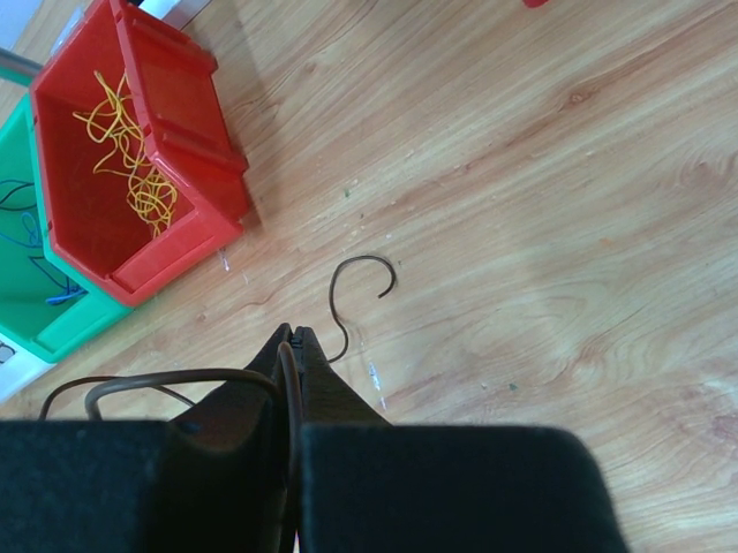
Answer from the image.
So how far away from us is the spot at 626,313 in this picture? I need it in mm. Tell me briefly.
Answer: Roughly 211 millimeters from the viewpoint.
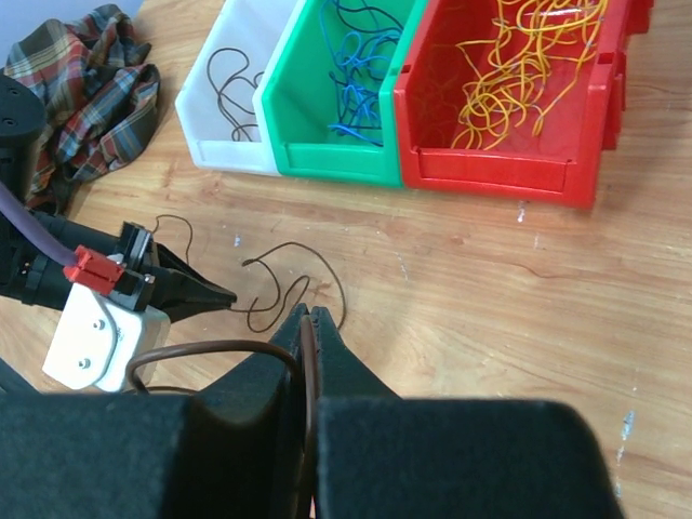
So how far away from us is the spot at 373,341 in this picture? I need it in mm. Tell me briefly.
Answer: Roughly 327 millimeters from the viewpoint.
